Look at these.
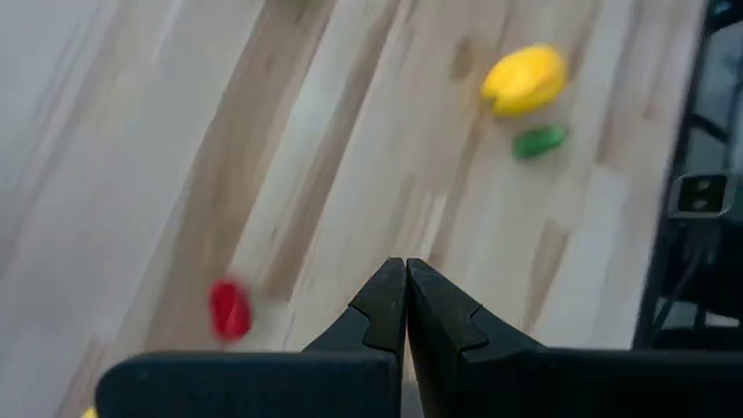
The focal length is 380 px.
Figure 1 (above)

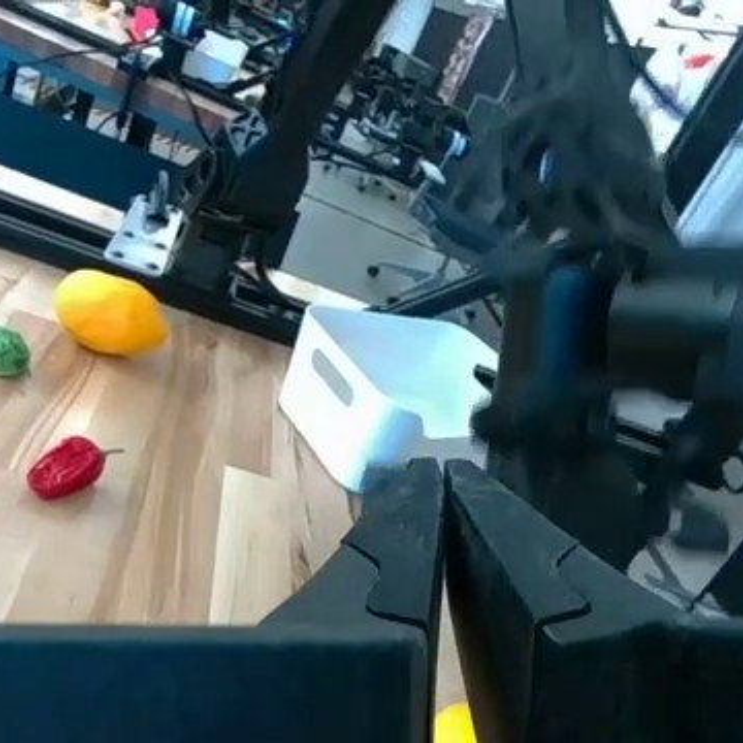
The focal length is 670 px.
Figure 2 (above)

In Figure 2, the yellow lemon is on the left.
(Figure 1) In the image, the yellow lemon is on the right.
